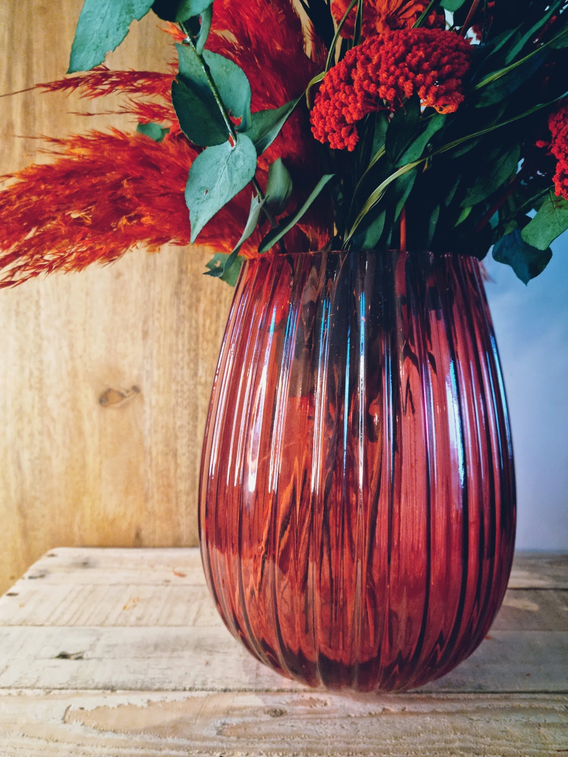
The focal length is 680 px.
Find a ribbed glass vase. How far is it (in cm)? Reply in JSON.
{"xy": [360, 469], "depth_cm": 39.8}
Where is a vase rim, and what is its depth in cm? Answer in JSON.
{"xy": [366, 251], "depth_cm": 40.7}
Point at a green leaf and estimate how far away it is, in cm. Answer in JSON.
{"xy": [218, 179], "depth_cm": 36.5}
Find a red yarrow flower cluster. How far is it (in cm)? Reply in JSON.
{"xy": [389, 80], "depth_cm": 34.1}
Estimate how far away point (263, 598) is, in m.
0.424
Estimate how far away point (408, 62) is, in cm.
33.9
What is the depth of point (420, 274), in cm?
41.0
